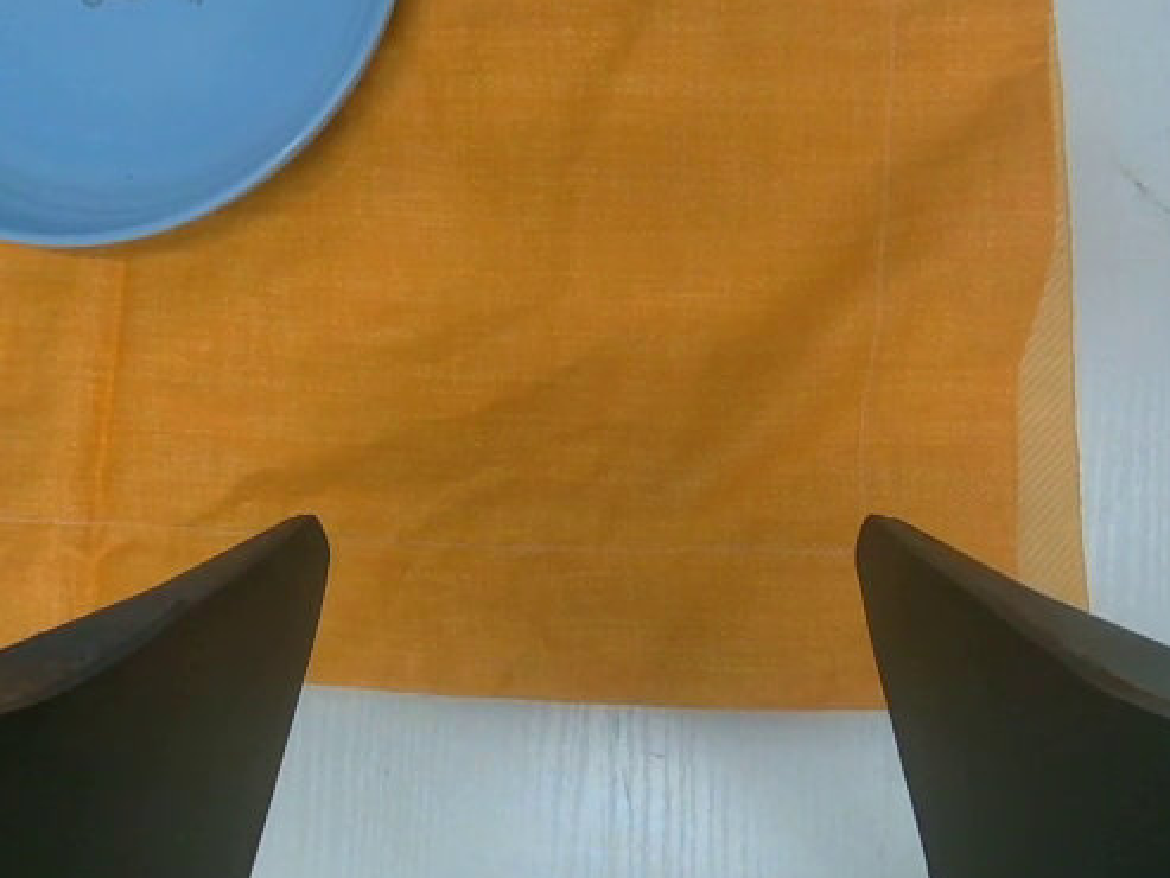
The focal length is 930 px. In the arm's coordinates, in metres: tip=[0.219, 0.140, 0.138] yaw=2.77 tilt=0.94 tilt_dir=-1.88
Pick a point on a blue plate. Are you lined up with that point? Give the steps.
Blue plate: at (91, 41)
Going straight down, the gripper lands at: (628, 505)
Error right in the picture ≈ -0.169 m
Error up in the picture ≈ 0.148 m
Picture right, in the arm's axes = (cos(yaw), sin(yaw)) = (cos(2.77), sin(2.77)) = (-0.932, 0.363)
Picture up, in the arm's axes = (-sin(yaw), cos(yaw)) = (-0.363, -0.932)
Move = error right × picture right + error up × picture up = -0.169 × (-0.932, 0.363) + 0.148 × (-0.363, -0.932) = (0.104, -0.199) m
Target = tip + move = (0.219, 0.140) + (0.104, -0.199) = (0.323, -0.059) m
Distance to move = √(0.104² + (-0.199)²) = 0.225 m
Lined up (within 0.02 m)? 0.225 ≥ 0.02, so no
